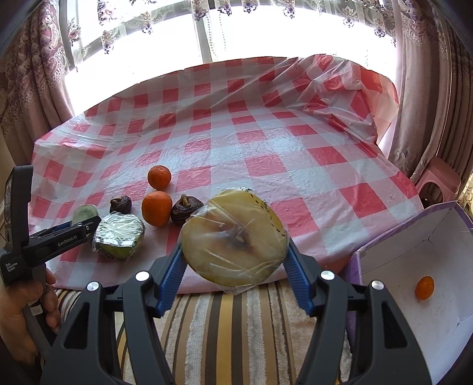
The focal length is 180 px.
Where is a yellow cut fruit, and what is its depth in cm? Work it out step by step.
Pixel: (233, 242)
Edges: (202, 207), (267, 277)
Size in the image = sqrt((267 - 202)^2 + (277 - 207)^2) = 96 px
Real size: about 5.7 cm
Distance = focal length * real size / size in the image = 180 * 5.7 / 96 = 10.7 cm
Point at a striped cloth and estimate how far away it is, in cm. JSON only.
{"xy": [252, 337], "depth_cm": 10.9}
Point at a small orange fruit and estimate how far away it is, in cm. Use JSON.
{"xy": [156, 205], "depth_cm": 19.5}
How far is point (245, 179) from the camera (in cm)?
26.2
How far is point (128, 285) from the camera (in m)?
0.065
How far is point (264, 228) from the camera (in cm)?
10.5
